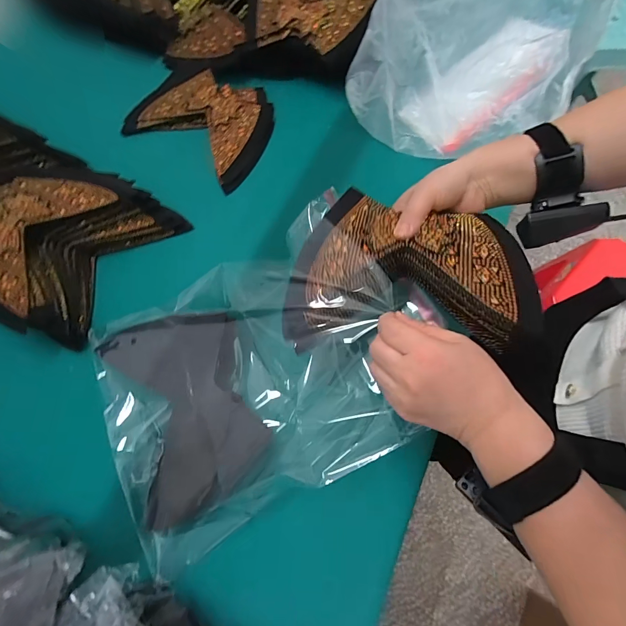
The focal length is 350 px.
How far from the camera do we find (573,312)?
383mm

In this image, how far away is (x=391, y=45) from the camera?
1.590ft

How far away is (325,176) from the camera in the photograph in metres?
0.556

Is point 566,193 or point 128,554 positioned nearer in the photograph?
point 566,193

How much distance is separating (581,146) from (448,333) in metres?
0.204

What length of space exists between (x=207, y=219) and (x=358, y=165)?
28.7 centimetres

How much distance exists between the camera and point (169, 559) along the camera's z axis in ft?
1.197

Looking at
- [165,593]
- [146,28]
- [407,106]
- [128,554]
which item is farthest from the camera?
[146,28]

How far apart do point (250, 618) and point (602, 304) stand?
45.2cm

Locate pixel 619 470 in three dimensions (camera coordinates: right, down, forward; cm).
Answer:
(22.0, 11.3, 25.5)

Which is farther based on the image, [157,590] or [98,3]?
[98,3]

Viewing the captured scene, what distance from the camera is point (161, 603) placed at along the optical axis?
31.3cm

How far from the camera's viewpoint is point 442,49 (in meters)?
0.528

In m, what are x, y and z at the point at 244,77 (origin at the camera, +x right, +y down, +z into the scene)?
(-0.111, -0.381, 0.551)

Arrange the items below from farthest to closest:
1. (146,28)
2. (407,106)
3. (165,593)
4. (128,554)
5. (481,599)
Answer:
(481,599) → (146,28) → (407,106) → (128,554) → (165,593)

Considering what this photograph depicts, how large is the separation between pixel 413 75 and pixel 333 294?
0.376 metres

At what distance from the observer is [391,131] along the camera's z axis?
1.667 ft

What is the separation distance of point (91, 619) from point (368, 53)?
694mm

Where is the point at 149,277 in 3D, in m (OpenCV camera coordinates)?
(-0.302, -0.066, 0.639)

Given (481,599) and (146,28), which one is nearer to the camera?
(146,28)

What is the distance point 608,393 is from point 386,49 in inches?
19.66

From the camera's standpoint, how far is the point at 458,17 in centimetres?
53.0

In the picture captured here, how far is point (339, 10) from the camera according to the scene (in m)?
0.502
